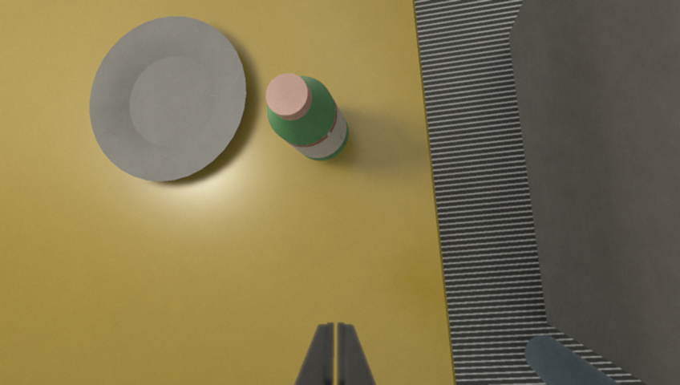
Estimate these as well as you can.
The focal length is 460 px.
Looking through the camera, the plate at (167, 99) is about 45.2 cm away.
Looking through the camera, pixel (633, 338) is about 64.2 cm away.
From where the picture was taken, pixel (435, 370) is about 38.5 cm away.
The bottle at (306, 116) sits 32.7 cm from the camera.
